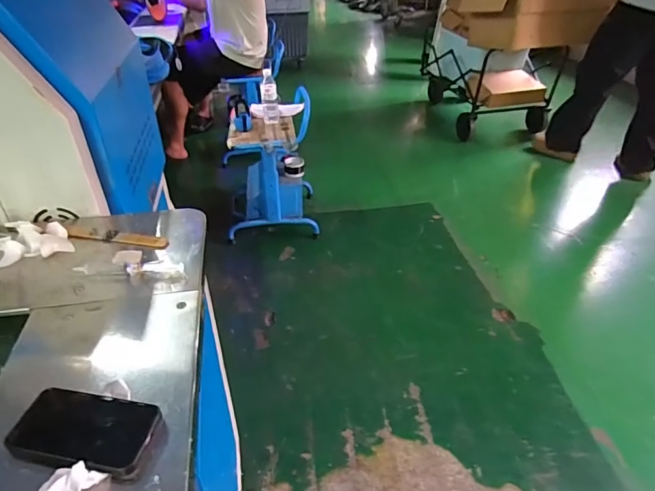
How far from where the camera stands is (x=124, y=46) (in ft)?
3.23

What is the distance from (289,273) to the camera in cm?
178.6

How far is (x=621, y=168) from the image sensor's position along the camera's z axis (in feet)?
8.05

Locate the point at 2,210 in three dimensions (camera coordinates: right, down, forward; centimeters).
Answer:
(-56.8, -6.1, 74.9)

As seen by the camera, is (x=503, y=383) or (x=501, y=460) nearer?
(x=501, y=460)

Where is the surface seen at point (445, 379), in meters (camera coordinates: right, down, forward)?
(0.362, 0.412, 1.414)

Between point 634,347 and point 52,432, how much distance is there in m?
1.75

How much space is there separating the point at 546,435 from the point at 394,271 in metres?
0.69

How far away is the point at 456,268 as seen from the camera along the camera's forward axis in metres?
1.78

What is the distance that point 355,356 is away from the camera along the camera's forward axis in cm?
143.9

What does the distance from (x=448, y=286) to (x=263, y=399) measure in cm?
76.8

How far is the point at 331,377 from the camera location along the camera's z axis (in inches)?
53.89

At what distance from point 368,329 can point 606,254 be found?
4.076 ft

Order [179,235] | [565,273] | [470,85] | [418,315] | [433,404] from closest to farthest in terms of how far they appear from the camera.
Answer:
1. [179,235]
2. [433,404]
3. [418,315]
4. [565,273]
5. [470,85]

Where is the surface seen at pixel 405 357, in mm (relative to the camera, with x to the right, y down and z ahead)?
(248, 358, 1459)

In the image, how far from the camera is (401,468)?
1180mm

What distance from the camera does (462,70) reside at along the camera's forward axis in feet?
8.82

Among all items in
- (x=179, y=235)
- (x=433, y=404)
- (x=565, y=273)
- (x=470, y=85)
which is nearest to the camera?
(x=179, y=235)

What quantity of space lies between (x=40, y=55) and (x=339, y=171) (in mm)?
1837

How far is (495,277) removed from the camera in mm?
1816

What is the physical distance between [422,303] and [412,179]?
0.97 metres

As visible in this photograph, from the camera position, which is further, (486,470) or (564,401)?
(564,401)

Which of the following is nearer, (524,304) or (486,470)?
(486,470)
